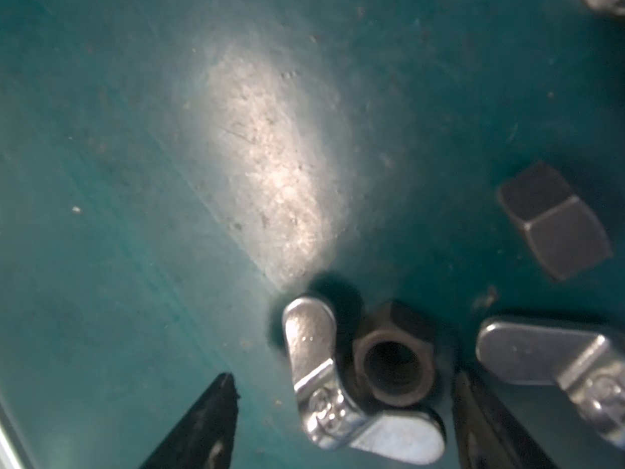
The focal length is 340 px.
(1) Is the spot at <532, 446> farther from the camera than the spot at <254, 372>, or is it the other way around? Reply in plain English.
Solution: Comparing the spot at <254, 372> and the spot at <532, 446>, the more distant object is the spot at <254, 372>.
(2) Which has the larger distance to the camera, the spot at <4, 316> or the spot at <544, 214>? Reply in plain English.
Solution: Between the spot at <4, 316> and the spot at <544, 214>, the greater distance from the camera belongs to the spot at <4, 316>.
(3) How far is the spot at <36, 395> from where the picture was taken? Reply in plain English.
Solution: The z-distance from the camera to the spot at <36, 395> is 15.9 centimeters.
